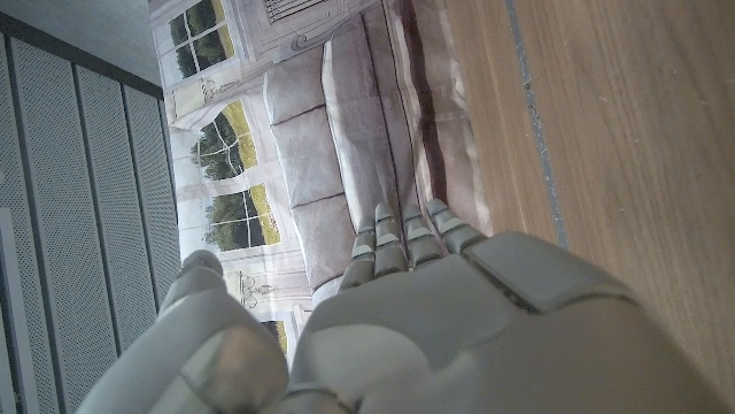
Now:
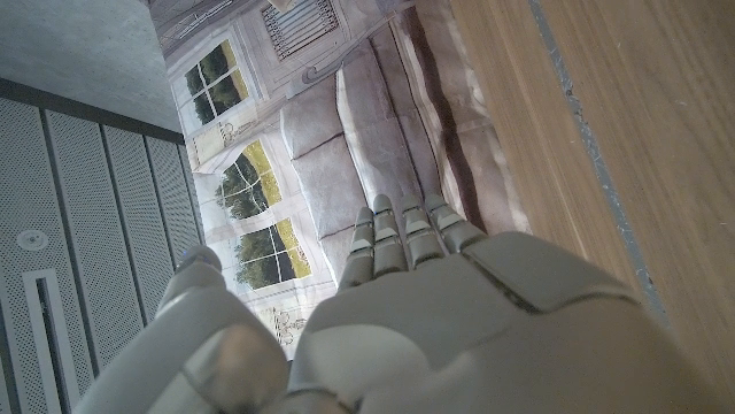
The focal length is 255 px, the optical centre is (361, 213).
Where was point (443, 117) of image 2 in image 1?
[424, 105]
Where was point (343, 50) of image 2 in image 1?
[335, 22]
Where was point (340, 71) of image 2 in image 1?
[329, 43]
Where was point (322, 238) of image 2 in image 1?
[294, 207]
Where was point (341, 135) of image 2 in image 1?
[323, 106]
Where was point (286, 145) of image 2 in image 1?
[267, 109]
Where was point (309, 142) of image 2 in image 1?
[290, 109]
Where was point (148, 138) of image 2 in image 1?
[126, 87]
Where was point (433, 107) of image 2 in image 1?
[415, 92]
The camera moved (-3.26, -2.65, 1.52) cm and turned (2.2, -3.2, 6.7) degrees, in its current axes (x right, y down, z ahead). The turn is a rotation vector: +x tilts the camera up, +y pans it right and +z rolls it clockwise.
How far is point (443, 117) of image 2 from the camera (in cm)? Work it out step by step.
In image 1: (424, 105)
Lens distortion: small, but non-square pixels can throw off triangulation
Depth by eye ≈ 55.6 cm
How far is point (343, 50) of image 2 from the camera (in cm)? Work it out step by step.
In image 1: (335, 22)
Lens distortion: small, but non-square pixels can throw off triangulation
Depth by eye ≈ 64.2 cm
